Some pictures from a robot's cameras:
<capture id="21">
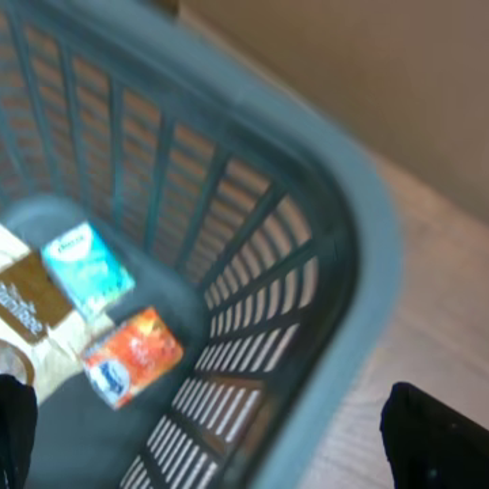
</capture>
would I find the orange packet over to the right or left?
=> Left.
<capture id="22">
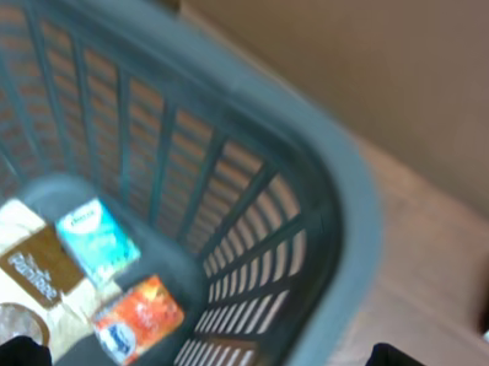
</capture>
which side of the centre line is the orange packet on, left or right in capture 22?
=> Left.
